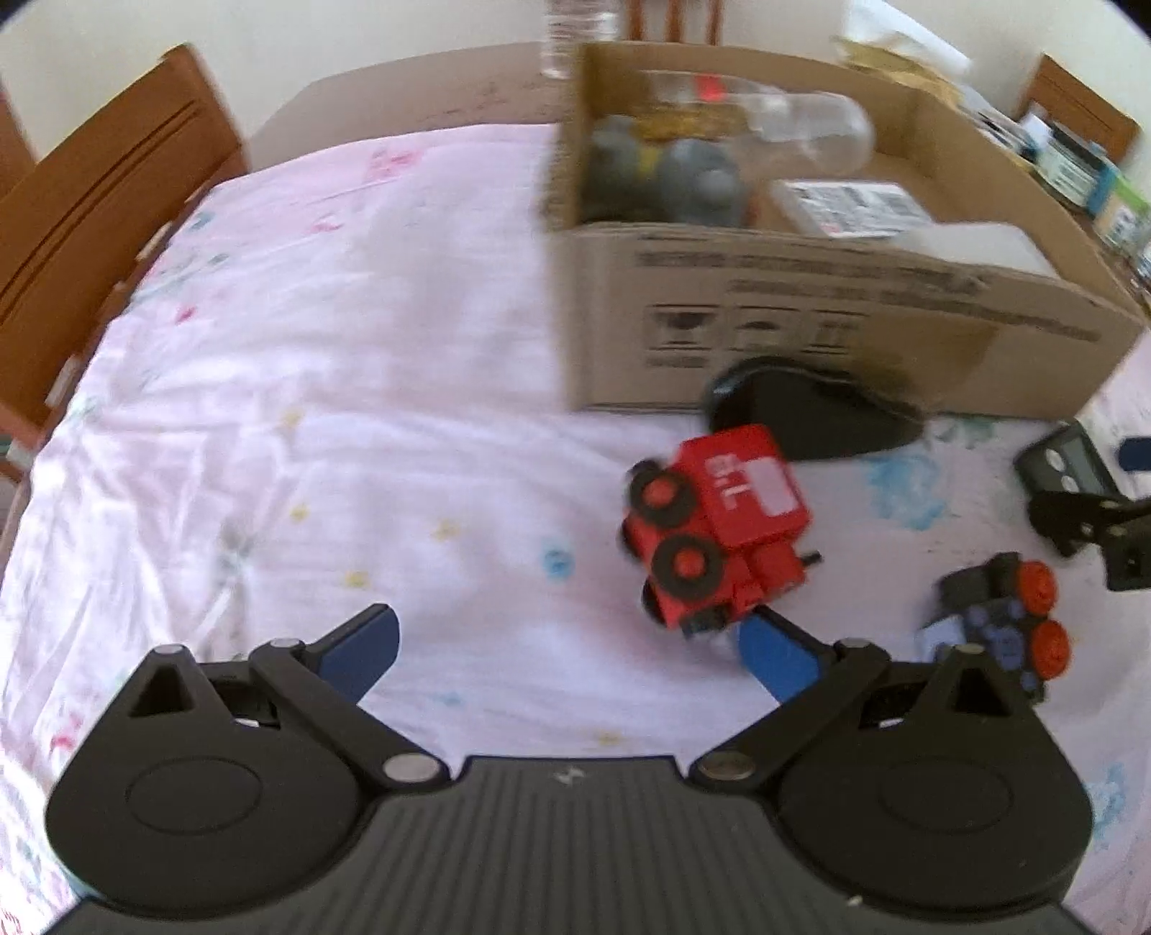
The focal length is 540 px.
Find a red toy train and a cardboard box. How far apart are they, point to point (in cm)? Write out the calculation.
Red toy train: at (713, 523), depth ≈ 13.0 cm
Cardboard box: at (661, 306), depth ≈ 14.2 cm
Difference across the image ≈ 6.0 cm
Depth difference = 14.2 - 13.0 = 1.2 cm
Distance = √(difference across the image² + depth difference²) = √(6.0² + 1.2²) = 6.1 cm
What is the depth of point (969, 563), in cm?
15.4
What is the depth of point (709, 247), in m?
0.12
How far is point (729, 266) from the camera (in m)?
0.13
